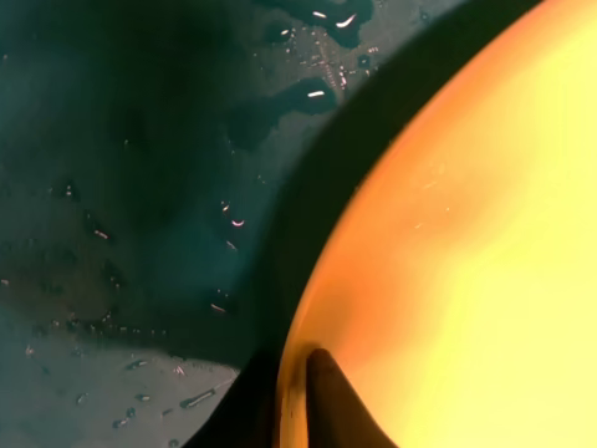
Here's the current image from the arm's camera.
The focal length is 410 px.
Could you estimate how far the spot at pixel [137, 365] is from the camera? From the lens, the spot at pixel [137, 365] is about 92 mm away.
In the actual world, the spot at pixel [188, 344] is how far from the wet tray at [40, 187]? The Euclidean distance from the spot at pixel [188, 344] to the wet tray at [40, 187] measures 46 mm.
What's the camera depth reading for the spot at pixel [404, 65]? The camera sees the spot at pixel [404, 65] at a depth of 80 mm.
What's the distance from my viewpoint to the wet tray at [40, 187]? From where the picture was taken, the wet tray at [40, 187] is about 76 mm away.
What is the distance between the camera and the spot at pixel [556, 174]? The scene depth at the spot at pixel [556, 174] is 89 mm.
Has the spot at pixel [4, 402] got more than 210 mm of space between it and the camera? No.
How far off is the spot at pixel [305, 279] from whoever took this picture? Measured from the camera, the spot at pixel [305, 279] is 93 mm away.
